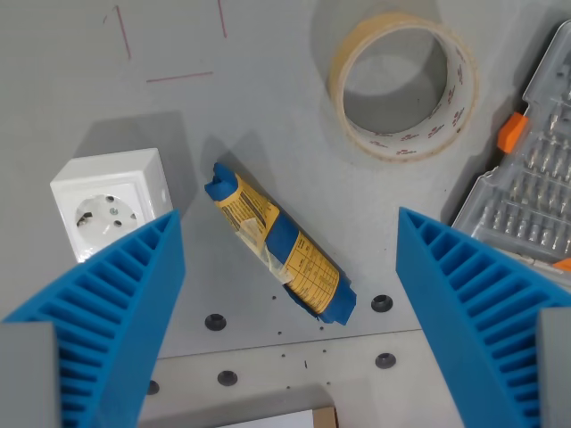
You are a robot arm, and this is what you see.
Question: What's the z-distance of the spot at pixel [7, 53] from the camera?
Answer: 35.4 centimeters

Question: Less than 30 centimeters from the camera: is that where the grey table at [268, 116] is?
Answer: No

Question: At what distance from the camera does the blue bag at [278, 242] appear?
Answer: 39.4 centimeters

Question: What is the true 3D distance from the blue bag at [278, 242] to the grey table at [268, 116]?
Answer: 9.1 centimeters

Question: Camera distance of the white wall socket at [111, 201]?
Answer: 36.8 centimeters

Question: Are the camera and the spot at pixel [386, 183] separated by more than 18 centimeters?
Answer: Yes

